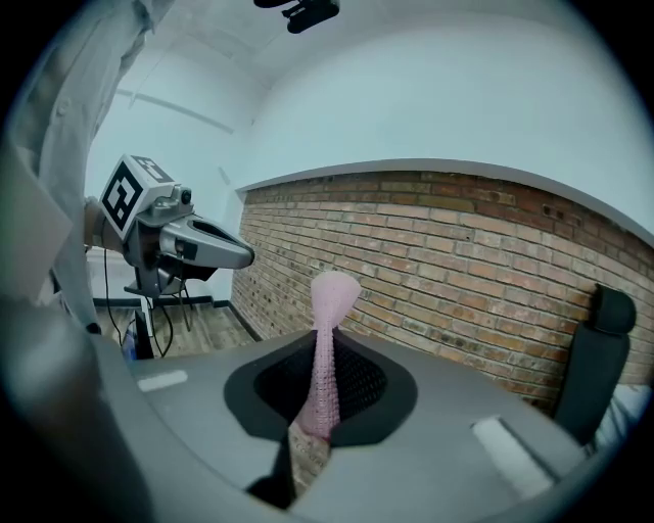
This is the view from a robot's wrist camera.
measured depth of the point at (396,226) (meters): 0.639
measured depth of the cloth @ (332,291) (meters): 0.122
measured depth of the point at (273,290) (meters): 1.152
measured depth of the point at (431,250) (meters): 0.547
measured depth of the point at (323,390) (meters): 0.078
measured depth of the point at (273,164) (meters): 1.028
